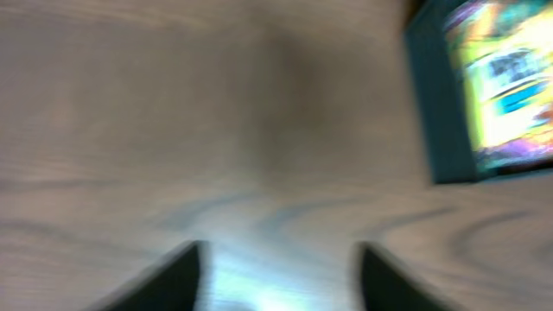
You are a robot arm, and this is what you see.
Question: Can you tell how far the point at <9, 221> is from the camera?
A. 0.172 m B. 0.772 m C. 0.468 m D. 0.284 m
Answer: D. 0.284 m

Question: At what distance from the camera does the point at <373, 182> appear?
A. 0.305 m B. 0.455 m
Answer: A. 0.305 m

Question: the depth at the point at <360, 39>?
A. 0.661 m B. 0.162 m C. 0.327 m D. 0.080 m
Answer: C. 0.327 m

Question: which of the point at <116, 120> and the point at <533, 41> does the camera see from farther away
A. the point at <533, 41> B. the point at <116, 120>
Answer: B. the point at <116, 120>

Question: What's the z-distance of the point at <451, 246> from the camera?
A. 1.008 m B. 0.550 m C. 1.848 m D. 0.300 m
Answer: D. 0.300 m

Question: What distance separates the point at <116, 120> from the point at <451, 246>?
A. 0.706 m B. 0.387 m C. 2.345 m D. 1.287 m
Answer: B. 0.387 m

